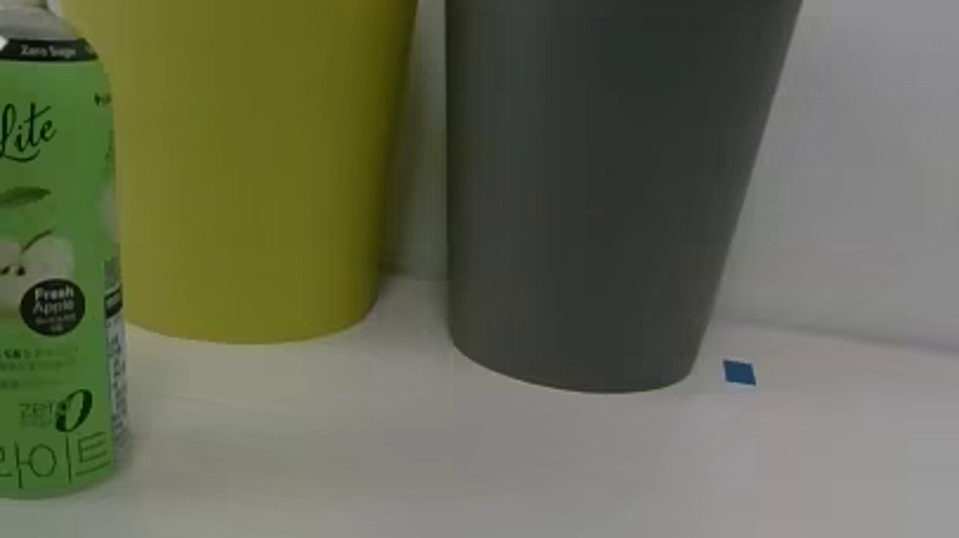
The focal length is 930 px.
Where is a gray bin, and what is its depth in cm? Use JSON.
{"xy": [603, 149], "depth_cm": 46.4}
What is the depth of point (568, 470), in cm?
43.8
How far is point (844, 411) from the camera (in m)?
0.558
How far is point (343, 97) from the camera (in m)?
0.489
